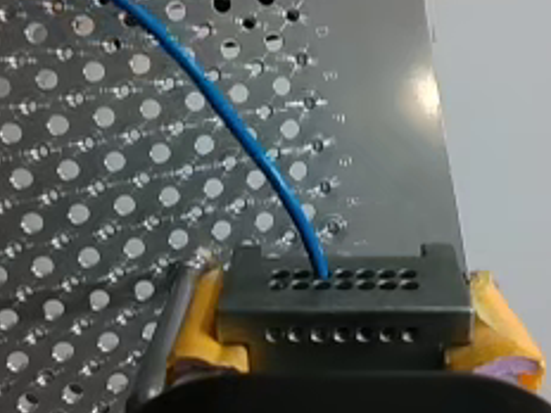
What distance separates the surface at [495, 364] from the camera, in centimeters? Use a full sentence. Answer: The surface at [495, 364] lies at roughly 11.0 centimeters from the camera.
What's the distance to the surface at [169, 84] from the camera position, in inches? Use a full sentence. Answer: The range from the camera to the surface at [169, 84] is 12.8 inches.
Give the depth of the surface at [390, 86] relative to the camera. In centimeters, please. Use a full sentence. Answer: Measured from the camera, the surface at [390, 86] is 33.0 centimeters away.
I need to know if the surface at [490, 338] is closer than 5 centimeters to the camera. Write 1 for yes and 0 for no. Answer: 0
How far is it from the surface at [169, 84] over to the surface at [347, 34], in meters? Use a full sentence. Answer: From the surface at [169, 84] to the surface at [347, 34] it is 0.084 meters.
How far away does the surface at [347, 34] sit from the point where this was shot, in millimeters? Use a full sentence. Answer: The depth of the surface at [347, 34] is 326 millimeters.
